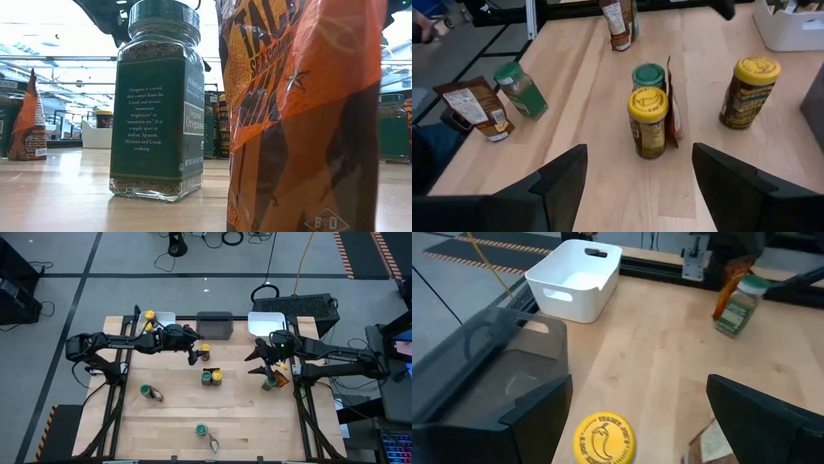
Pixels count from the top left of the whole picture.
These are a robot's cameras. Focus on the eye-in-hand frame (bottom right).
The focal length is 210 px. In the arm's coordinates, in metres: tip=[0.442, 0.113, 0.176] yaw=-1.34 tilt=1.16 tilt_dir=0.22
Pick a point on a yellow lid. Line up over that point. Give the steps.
Yellow lid: pixel (604, 438)
Where the gripper would land: (630, 441)
Gap right in the image: about -0.020 m
Gap up in the image: about 0.002 m
Image right, in the arm's axes = (cos(yaw), sin(yaw)) = (cos(-1.34), sin(-1.34)) = (0.229, -0.973)
Image up, in the arm's axes = (-sin(yaw), cos(yaw)) = (0.973, 0.229)
Move = gap right * image right + gap up * image up = -0.020 * (0.229, -0.973) + 0.002 * (0.973, 0.229) = (-0.003, 0.020) m
New position = tip + move = (0.442, 0.113) + (-0.003, 0.020) = (0.439, 0.133) m
Distance to move = sqrt((-0.003)^2 + 0.020^2) = 0.02022 m
Lined up to begin with (within 0.02 m)? 0.02022 >= 0.02, so no
